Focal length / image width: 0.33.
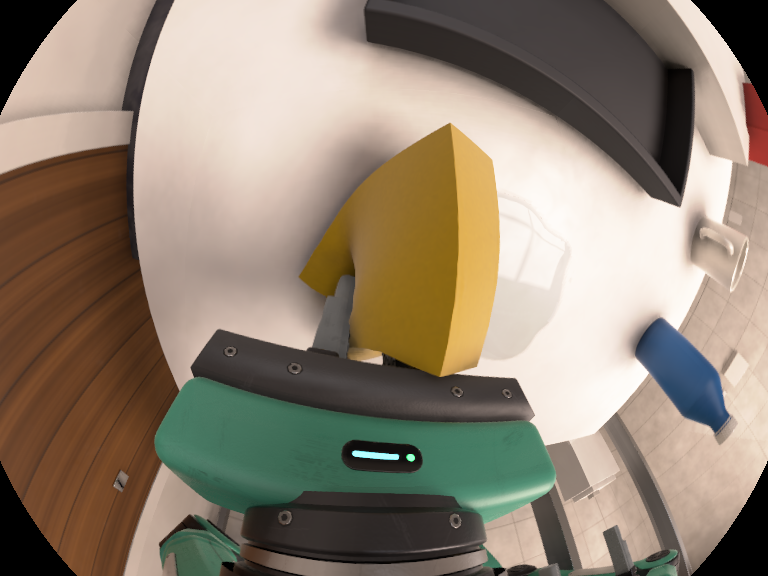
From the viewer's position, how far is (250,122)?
12.5cm

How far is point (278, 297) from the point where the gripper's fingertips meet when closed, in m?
0.08

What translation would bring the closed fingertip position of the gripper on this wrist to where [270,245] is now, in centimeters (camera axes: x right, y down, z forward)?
(-7.1, -3.4, 0.2)

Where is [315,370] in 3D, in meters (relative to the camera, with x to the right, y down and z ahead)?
(-0.020, 0.024, 0.069)

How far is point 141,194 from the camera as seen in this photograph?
0.14 m

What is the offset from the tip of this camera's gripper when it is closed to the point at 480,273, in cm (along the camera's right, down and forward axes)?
(4.4, -0.9, -7.9)

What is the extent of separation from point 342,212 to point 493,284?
93 millimetres

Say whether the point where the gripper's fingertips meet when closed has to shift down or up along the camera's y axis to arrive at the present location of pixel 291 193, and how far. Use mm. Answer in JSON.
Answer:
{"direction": "up", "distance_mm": 65}

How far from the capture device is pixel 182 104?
0.357 feet

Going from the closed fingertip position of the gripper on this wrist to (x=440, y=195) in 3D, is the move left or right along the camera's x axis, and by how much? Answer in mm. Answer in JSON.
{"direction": "right", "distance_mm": 29}

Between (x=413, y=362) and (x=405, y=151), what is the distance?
0.09 metres

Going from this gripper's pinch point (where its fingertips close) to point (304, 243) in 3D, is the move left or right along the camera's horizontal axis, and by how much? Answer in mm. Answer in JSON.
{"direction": "left", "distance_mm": 45}

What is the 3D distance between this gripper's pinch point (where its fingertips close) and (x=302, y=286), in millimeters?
54

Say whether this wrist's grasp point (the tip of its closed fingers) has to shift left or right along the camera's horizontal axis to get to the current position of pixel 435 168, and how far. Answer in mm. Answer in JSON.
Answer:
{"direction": "right", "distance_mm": 29}

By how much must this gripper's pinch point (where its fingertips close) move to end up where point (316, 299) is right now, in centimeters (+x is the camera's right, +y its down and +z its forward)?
(-4.2, 0.5, 2.3)

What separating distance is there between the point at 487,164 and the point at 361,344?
9.5cm

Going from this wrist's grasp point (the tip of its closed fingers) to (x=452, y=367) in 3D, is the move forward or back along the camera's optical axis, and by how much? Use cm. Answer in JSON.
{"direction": "back", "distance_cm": 8.5}

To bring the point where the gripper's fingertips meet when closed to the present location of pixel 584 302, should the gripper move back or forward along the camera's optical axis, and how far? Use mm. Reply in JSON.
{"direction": "forward", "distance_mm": 33}

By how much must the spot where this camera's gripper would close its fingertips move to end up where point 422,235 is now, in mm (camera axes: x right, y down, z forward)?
(23, -22, -77)

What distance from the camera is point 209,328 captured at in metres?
0.20
